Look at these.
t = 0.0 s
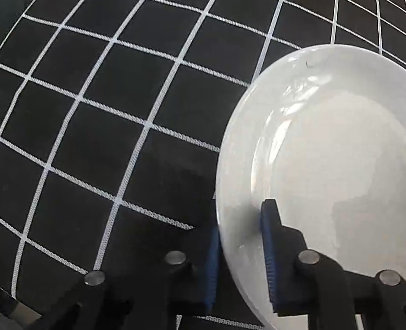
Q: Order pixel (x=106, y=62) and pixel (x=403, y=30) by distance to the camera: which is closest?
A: Pixel (x=106, y=62).
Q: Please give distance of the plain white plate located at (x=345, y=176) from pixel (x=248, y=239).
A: 7 centimetres.
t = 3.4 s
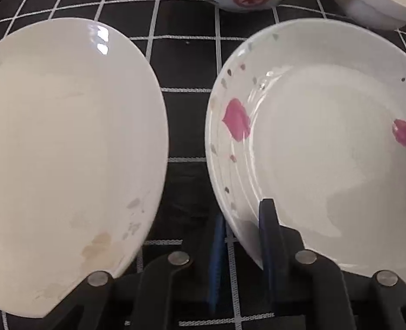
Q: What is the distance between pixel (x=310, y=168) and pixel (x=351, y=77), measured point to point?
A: 8 centimetres.
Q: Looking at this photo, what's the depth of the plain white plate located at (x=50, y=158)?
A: 14 centimetres.
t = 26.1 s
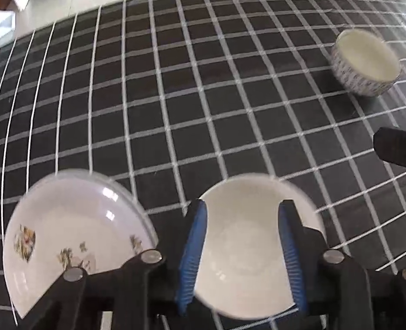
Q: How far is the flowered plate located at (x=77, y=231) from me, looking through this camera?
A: 25 centimetres.
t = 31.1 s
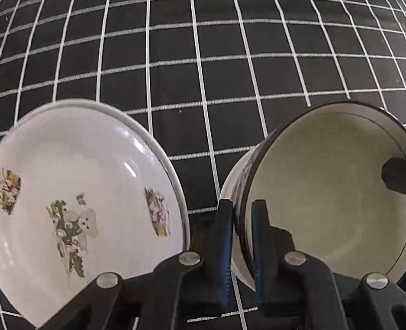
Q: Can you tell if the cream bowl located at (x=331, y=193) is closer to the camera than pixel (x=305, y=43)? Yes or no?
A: Yes.
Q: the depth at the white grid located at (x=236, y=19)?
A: 23 centimetres.
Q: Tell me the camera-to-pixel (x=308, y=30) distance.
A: 24 centimetres.
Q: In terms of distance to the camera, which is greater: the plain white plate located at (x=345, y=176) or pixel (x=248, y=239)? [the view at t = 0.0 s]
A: The plain white plate located at (x=345, y=176).
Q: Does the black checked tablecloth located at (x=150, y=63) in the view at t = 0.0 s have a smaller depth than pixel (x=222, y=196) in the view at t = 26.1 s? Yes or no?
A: Yes.
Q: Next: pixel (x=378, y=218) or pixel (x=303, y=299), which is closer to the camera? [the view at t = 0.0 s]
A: Pixel (x=303, y=299).
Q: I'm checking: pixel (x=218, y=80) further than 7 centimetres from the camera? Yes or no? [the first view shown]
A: Yes.
